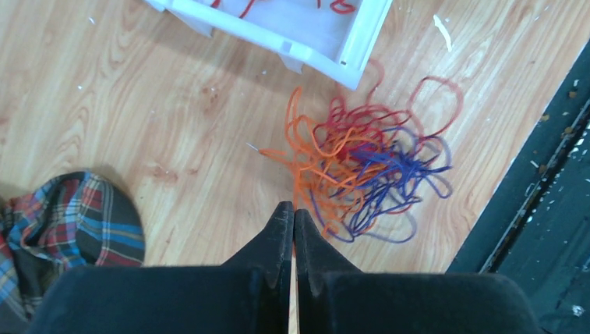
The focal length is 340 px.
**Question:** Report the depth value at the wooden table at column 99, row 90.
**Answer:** Somewhere near 13 in.

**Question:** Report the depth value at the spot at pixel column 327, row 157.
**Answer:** Somewhere near 12 in.

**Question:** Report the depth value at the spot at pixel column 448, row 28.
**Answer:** Somewhere near 11 in.

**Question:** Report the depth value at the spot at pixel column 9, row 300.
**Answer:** Somewhere near 11 in.

